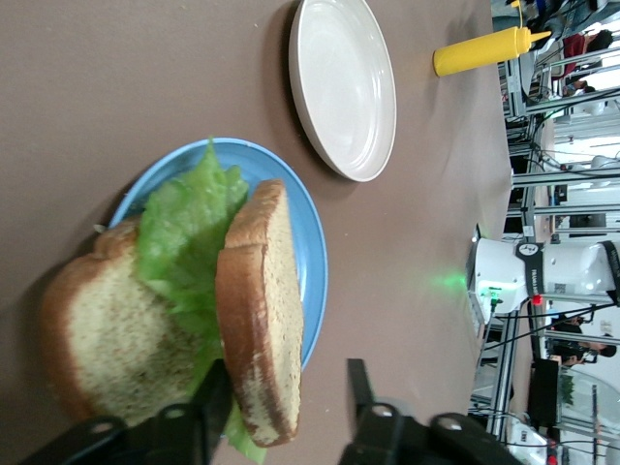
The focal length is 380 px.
Say the depth of point [407, 449].
4.1 inches

Straight-line distance, point [486, 417] to point [16, 123]?
66.8 inches

Need the farther of point [132, 111] and point [451, 302] from the camera.
Point [451, 302]

How much is the distance from point [451, 302] to point [132, 111]?
28.2 inches

Work out how far point [151, 43] is from point [407, 449].
10.3 inches

Can you tell how far point [16, 123] is from the camera?
7.1 inches

What's the camera's distance to point [135, 116]?
9.0 inches

How far from the camera would you say point [151, 43] is?
9.3 inches

